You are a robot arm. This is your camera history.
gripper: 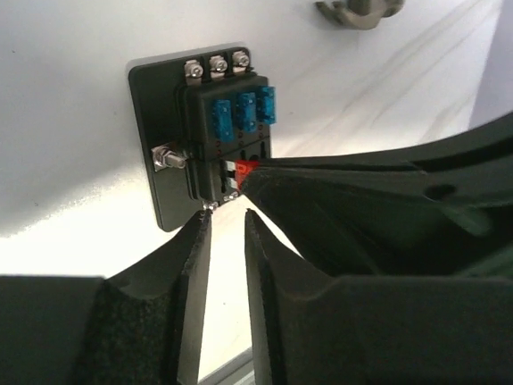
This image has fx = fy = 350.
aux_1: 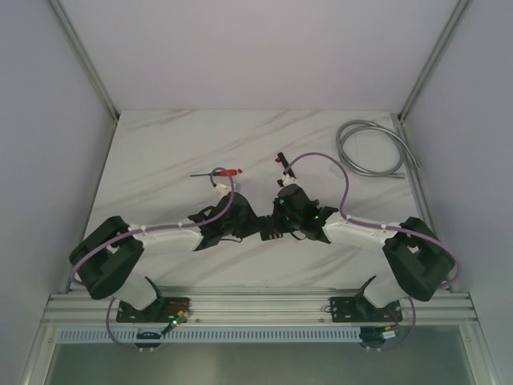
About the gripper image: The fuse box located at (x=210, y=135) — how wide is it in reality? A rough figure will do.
7cm.
